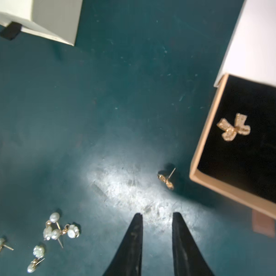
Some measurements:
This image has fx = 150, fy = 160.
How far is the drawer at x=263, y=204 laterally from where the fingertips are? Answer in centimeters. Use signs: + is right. +5.5
